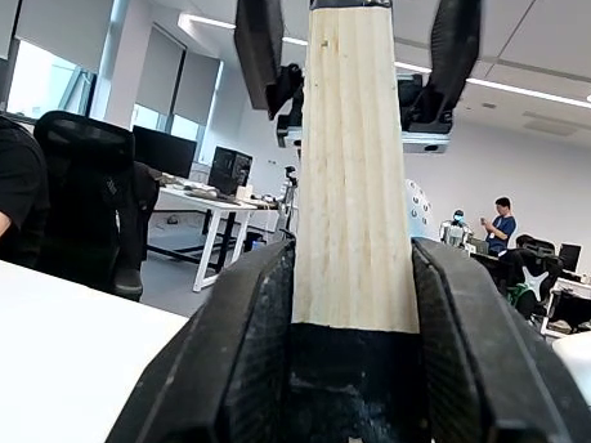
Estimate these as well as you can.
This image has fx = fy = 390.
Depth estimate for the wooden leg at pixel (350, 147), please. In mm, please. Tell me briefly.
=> Looking through the camera, the wooden leg at pixel (350, 147) is about 108 mm away.
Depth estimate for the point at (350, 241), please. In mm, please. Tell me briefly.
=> Looking through the camera, the point at (350, 241) is about 93 mm away.
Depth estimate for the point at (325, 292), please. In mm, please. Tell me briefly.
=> Looking through the camera, the point at (325, 292) is about 87 mm away.
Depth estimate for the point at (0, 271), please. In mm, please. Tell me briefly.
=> Looking through the camera, the point at (0, 271) is about 846 mm away.
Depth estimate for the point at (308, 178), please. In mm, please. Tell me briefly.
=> Looking through the camera, the point at (308, 178) is about 105 mm away.
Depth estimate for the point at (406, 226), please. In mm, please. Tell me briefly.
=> Looking through the camera, the point at (406, 226) is about 94 mm away.
